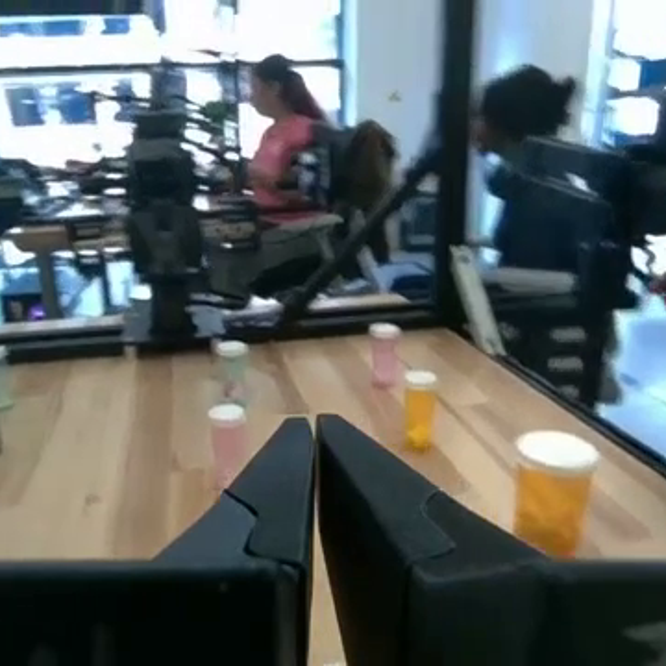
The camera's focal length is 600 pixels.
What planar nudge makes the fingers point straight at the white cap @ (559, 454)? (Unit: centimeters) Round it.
17 cm right, 13 cm down.

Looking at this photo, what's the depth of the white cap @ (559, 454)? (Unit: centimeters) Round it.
35 cm.

